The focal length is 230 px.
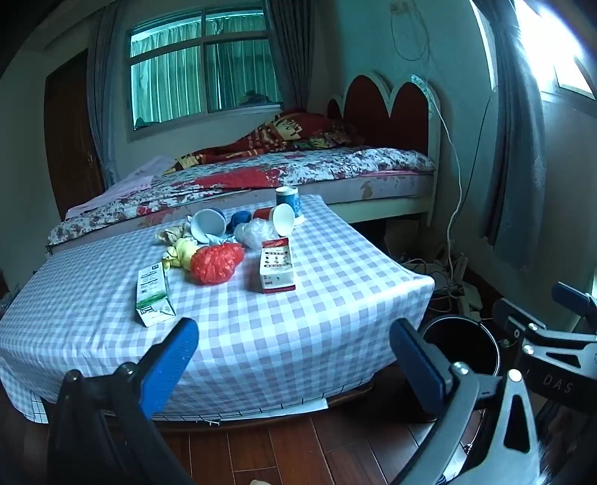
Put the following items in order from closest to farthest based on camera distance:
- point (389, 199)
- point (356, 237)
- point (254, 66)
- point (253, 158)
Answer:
point (356, 237) → point (389, 199) → point (253, 158) → point (254, 66)

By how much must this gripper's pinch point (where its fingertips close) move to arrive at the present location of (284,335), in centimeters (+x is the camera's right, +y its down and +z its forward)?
(-0.9, 6.9, 14.8)

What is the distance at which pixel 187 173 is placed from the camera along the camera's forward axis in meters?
1.09

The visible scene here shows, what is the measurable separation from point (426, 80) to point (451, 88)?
149 mm

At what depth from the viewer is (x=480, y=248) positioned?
78.8cm

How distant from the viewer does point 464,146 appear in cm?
73.7

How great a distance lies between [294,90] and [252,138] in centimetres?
72.4

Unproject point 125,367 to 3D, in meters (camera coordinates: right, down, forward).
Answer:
(-0.067, 0.046, 0.067)

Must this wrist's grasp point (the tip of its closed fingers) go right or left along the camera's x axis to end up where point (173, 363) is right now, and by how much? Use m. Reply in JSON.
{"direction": "left", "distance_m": 0.053}

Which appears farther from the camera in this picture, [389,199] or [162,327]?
[389,199]

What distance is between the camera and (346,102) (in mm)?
1535

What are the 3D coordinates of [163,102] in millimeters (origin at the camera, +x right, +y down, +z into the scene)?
(-1257, -1497, 1632)

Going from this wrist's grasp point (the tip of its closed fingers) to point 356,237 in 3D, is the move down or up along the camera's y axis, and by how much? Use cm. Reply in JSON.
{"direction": "up", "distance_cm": 7.0}

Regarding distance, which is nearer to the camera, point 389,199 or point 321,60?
point 389,199

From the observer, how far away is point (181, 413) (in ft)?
1.07

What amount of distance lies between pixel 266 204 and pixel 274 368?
518 millimetres

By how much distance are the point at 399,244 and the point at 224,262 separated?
3.344 ft

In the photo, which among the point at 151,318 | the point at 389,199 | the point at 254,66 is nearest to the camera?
the point at 151,318

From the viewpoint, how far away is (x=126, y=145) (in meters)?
1.62

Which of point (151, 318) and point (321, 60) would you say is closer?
point (151, 318)

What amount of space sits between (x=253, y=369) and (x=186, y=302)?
0.15m

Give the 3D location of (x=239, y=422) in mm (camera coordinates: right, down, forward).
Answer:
(-125, 411, 435)

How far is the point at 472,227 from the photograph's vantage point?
0.81 metres

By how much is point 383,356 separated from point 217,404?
317mm

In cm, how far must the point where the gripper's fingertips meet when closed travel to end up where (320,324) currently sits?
17.1

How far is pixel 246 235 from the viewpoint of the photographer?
0.43 meters

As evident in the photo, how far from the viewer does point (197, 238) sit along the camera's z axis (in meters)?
0.51
